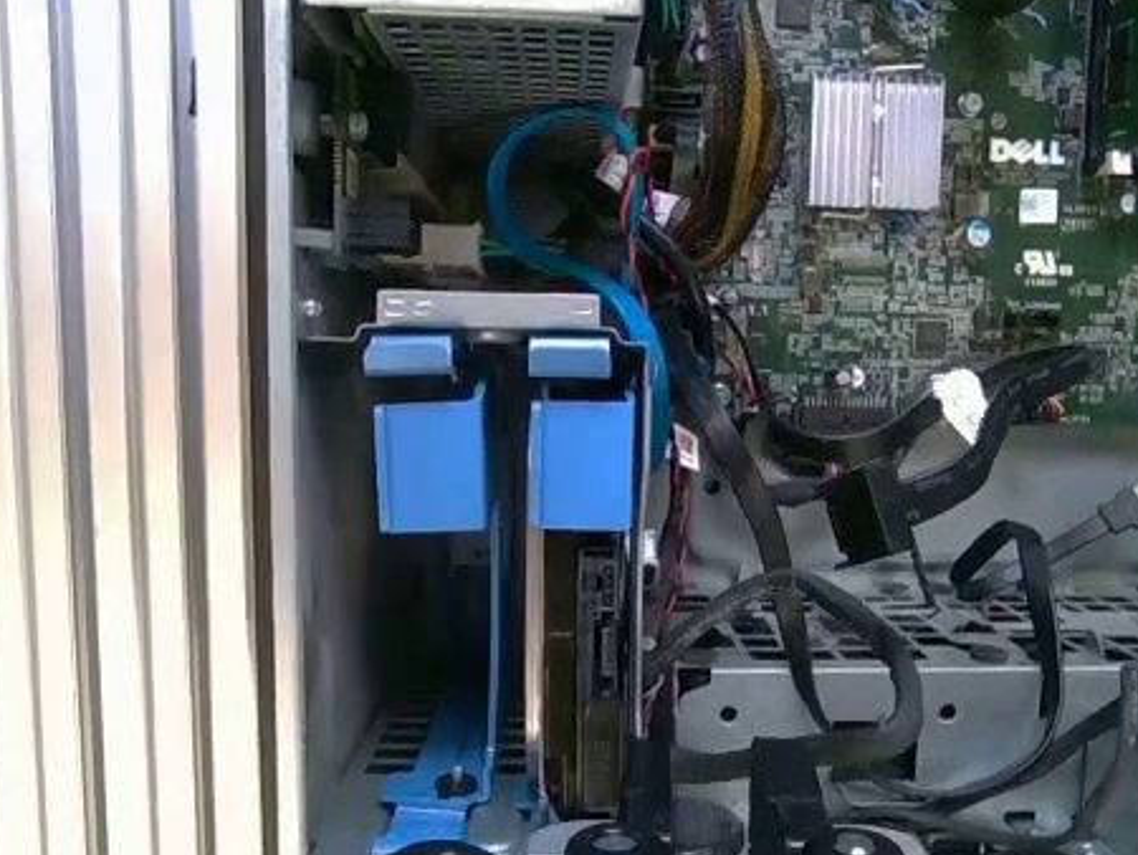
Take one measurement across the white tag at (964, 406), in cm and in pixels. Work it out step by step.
Physical size ≈ 2.5 cm
Edges: (949, 369), (977, 437)
Size in pixels = √((977 - 949)² + (437 - 369)²) = 74 px
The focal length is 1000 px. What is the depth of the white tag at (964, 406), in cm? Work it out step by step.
Distance from the camera = focal length · physical size / size in pixels = 1000 · 2.5 / 74 = 33.8 cm
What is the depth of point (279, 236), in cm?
18.1
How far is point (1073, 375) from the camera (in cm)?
34.1
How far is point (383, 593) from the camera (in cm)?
27.6
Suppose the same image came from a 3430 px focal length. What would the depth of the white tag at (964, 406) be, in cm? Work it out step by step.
Distance from the camera = focal length · physical size / size in pixels = 3430 · 2.5 / 74 = 115.9 cm
